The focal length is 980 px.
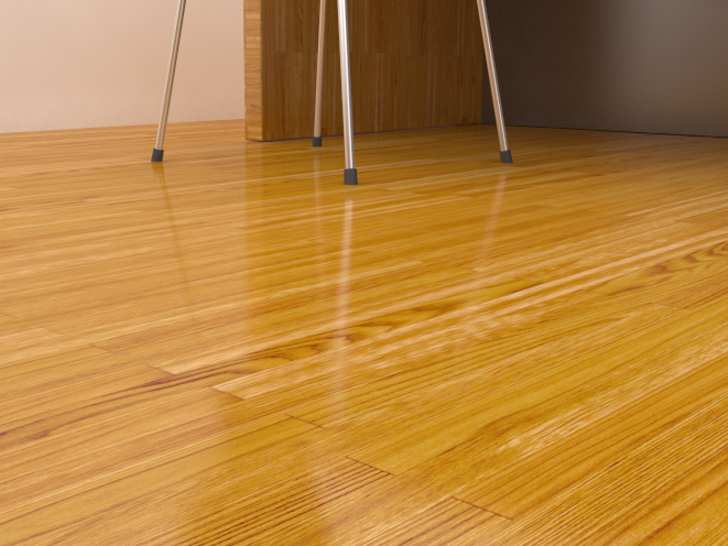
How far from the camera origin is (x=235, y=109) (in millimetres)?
2547

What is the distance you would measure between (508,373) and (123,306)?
0.86ft

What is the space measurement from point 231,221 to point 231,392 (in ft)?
1.65

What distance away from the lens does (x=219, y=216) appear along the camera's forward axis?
991 mm

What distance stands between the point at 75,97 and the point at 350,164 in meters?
1.17

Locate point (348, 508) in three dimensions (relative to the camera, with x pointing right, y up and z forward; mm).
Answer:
(-6, -85, 354)

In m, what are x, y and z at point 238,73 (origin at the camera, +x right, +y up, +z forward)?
(-0.33, 0.52, 2.54)

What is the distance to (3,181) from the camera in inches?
49.6

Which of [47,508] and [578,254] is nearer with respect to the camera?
[47,508]

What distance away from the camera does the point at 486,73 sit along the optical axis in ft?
7.72

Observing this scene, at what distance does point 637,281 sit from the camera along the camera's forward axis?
0.72m

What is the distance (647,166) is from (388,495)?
1.20 m

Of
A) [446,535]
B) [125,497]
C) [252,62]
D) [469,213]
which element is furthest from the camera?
[252,62]

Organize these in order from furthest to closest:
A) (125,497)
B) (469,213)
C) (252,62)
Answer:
(252,62)
(469,213)
(125,497)

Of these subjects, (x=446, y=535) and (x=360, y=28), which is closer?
(x=446, y=535)

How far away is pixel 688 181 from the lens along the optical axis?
130cm

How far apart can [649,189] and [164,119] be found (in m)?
0.73

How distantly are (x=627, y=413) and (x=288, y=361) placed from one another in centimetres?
17

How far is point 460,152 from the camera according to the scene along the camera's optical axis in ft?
5.50

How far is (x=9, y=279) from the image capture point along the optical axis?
703 millimetres

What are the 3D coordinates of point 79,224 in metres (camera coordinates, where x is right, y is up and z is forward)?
(-0.28, 0.05, 0.94)

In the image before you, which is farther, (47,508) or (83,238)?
(83,238)

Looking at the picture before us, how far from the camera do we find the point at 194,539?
1.08 ft
